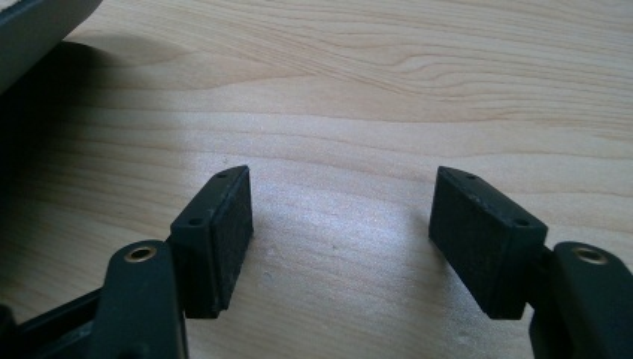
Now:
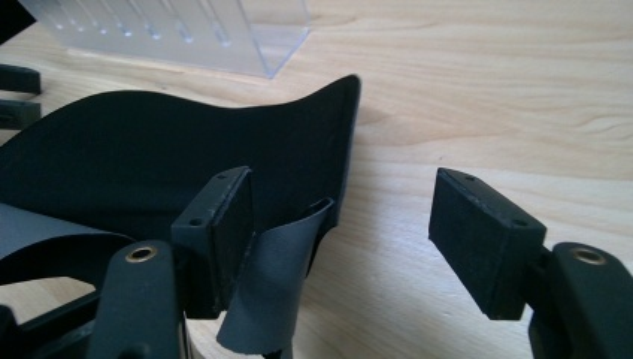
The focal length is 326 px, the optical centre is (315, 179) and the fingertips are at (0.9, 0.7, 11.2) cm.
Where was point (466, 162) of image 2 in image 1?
[273, 107]
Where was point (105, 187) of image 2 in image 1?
out of view
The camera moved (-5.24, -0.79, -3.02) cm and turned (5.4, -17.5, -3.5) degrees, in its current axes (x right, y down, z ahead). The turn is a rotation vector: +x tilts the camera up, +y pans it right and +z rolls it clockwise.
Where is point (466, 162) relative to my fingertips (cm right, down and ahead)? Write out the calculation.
In image 1: (273, 107)
Lens distortion: small
Without the rotation = (273, 107) rotated by (-5.4, 17.5, 3.5) degrees = (377, 139)
Disparity in x = 377 − 466 = -89 px
Pixels from centre = 377 − 315 = 62 px
Depth = (focal length × move right − pixels from centre × move ahead) / disparity = (326 × (-5.24) − 62 × (-3.02)) / (-89) = (-1708.24 − (-187.24)) / (-89) = -1521 / (-89) = 17.1 cm
Right of the camera = (x − centre x) × depth / focal length = (466 − 315) × 17.1 / 326 = 7.9 cm
Down from the camera = (y − centre y) × depth / focal length = (162 − 179) × 17.1 / 326 = -0.9 cm
From the fingertips = (right, down, depth) − fingertips = (7.9, -0.9, 17.1) − (0.9, 0.7, 11.2) = (7.0, -1.6, 5.9) cm
Between the fingers? no
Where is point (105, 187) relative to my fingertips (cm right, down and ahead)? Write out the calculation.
In image 1: out of view, so can't triangulate
Depth by eye ≈ 19.9 cm
Right of the camera ≈ -13.0 cm
Down from the camera ≈ 0.5 cm
From the fingertips = (right, down, depth) − fingertips = (-13.0, 0.5, 19.9) − (0.9, 0.7, 11.2) = (-13.9, -0.2, 8.7) cm
Between the fingers? no
